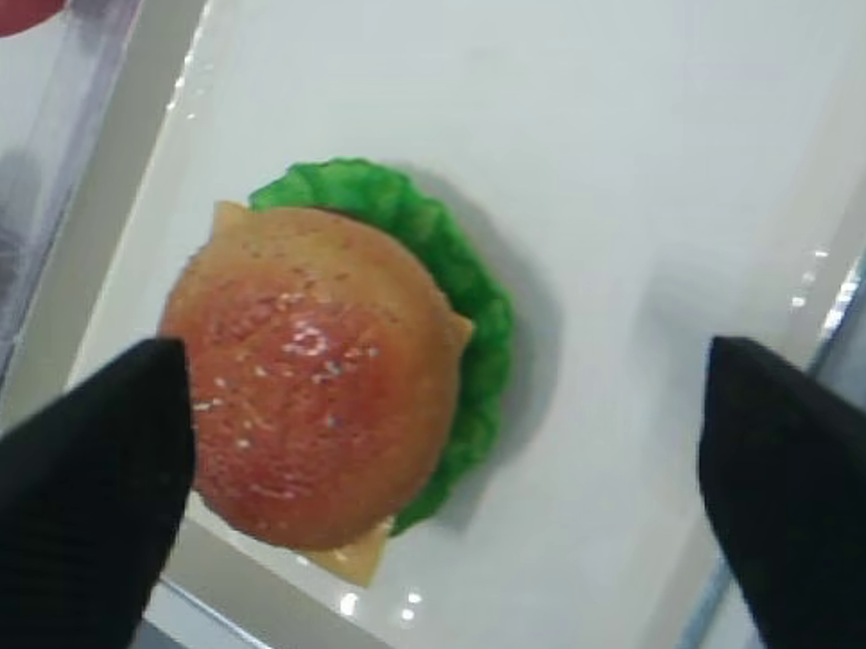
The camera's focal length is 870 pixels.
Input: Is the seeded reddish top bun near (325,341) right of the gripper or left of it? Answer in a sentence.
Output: From the hand's current position, the seeded reddish top bun near (325,341) is to the left.
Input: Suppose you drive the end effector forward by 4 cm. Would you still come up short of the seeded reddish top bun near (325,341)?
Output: yes
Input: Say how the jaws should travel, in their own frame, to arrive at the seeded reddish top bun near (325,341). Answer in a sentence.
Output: The hand-frame displacement from the fingertips to the seeded reddish top bun near (325,341) is 3.1 cm left, 4.5 cm down and 9.3 cm forward.
